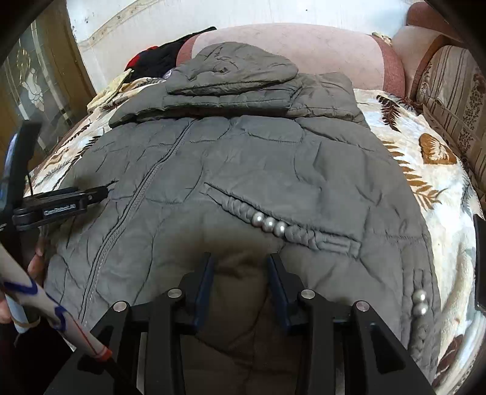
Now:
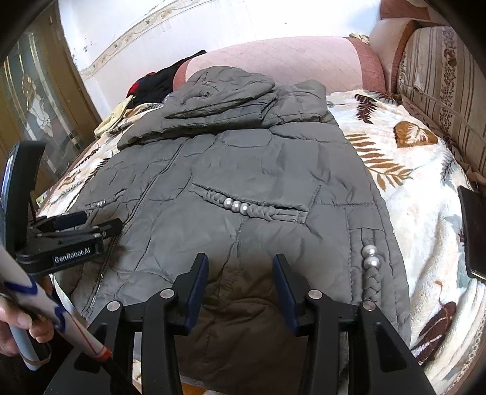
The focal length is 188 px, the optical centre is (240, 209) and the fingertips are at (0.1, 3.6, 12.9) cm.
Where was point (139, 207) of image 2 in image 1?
[132, 209]
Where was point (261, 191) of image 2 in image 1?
[303, 207]
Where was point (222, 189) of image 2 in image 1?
[250, 198]
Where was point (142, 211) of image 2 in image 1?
[137, 215]
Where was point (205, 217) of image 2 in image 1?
[228, 235]
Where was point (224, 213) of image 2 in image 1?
[253, 231]
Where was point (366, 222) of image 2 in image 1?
[418, 262]
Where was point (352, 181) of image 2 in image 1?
[405, 209]
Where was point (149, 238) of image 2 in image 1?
[150, 261]
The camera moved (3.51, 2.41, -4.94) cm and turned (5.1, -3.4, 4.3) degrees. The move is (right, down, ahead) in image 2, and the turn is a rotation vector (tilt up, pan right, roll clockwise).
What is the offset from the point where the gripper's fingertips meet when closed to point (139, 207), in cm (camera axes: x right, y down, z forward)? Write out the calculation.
In image 1: (132, 209)
Lens distortion: significant, but it mostly cancels in the depth
With the camera's turn undone = (132, 209) rotated by (-5.1, 3.4, -4.3) degrees = (147, 233)
Shift in y = 233 − 207 = 26 px
Pixels from centre = 233 − 209 = 24 px
Depth = (focal length × move down − pixels from centre × move ahead) ÷ shift = (188 × 2.41 − 24 × (-4.94)) ÷ 26 = (453.08 − (-118.56)) ÷ 26 = 571.64 ÷ 26 = 22.0 cm
Right of the camera ≈ -13.2 cm
Down from the camera ≈ -0.2 cm
From the fingertips = (right, down, depth) − fingertips = (-13.2, -0.2, 22.0) − (0.1, 3.6, 12.9) = (-13.3, -3.8, 9.1) cm
Between the fingers? no
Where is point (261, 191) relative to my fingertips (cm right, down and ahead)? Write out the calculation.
In image 1: (303, 207)
Lens distortion: small
With the camera's turn undone = (303, 207) rotated by (-5.1, 3.4, -4.3) degrees = (316, 219)
Shift in x = 316 − 261 = 55 px
Pixels from centre = 316 − 240 = 76 px
Depth = (focal length × move right − pixels from centre × move ahead) ÷ shift = (188 × 3.51 − 76 × (-4.94)) ÷ 55 = (659.88 − (-375.44)) ÷ 55 = 1035.32 ÷ 55 = 18.8 cm
Right of the camera = (x − centre x) × depth ÷ focal length = (261 − 240) × 18.8 ÷ 188 = 2.1 cm
Down from the camera = (y − centre y) × depth ÷ focal length = (191 − 209) × 18.8 ÷ 188 = -1.8 cm
From the fingertips = (right, down, depth) − fingertips = (2.1, -1.8, 18.8) − (0.1, 3.6, 12.9) = (2.0, -5.4, 5.9) cm
Between the fingers? no
